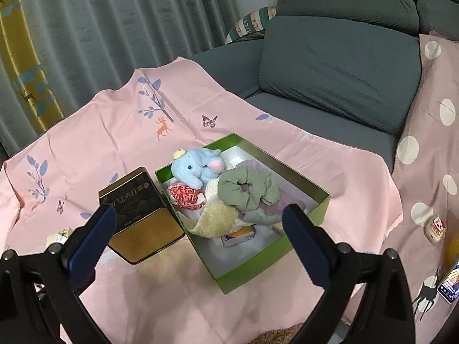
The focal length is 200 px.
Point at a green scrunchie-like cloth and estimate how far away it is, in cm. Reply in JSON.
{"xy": [264, 189], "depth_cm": 26.6}
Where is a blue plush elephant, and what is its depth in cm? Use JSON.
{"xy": [194, 167], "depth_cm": 37.8}
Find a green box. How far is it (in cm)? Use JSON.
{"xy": [229, 274], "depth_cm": 20.0}
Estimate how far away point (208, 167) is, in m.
0.390
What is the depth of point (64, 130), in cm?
64.5
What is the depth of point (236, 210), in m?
0.286
